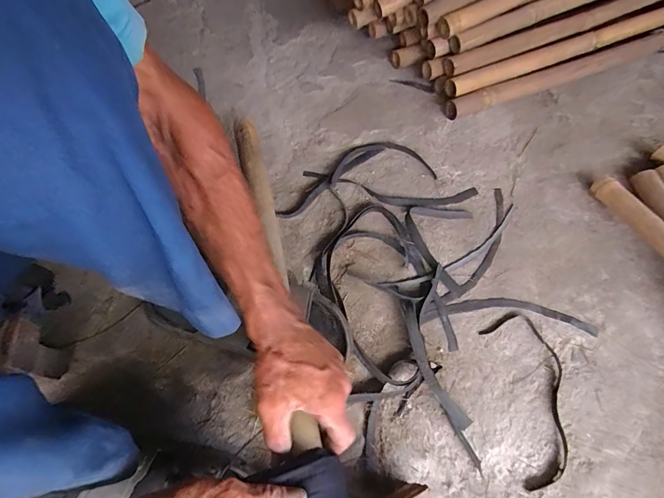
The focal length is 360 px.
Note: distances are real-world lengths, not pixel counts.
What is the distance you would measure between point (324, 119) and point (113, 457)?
0.642 meters

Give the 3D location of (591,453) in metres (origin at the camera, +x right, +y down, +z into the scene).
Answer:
(0.325, 0.255, 0.455)

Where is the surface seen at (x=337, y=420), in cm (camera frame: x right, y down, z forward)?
(0.5, 15.5, 32.9)

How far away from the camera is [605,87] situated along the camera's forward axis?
767 mm

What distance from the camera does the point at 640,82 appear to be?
2.617 ft

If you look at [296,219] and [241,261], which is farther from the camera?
[296,219]

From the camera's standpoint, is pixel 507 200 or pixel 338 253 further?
pixel 507 200

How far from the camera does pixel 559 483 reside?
0.436 metres

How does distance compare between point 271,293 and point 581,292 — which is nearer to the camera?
point 271,293

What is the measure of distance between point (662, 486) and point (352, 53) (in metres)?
0.924

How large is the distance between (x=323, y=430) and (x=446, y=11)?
756 mm

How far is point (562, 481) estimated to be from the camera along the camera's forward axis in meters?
0.437

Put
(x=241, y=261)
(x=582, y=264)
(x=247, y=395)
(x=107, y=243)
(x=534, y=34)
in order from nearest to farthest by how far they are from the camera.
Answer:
(x=107, y=243), (x=241, y=261), (x=247, y=395), (x=582, y=264), (x=534, y=34)

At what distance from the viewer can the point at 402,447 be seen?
45.3 centimetres

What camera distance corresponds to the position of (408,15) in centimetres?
73.5

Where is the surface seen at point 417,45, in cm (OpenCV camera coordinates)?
(18.4, -43.9, 78.5)

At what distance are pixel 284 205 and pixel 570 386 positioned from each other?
0.506 meters

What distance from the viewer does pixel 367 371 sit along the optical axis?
1.610 ft

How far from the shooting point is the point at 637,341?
532 millimetres

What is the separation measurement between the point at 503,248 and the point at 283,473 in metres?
0.468

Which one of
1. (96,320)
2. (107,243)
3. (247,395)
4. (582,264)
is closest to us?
(107,243)

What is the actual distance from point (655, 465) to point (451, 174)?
49.4 cm

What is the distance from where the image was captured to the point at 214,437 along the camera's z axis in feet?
1.476
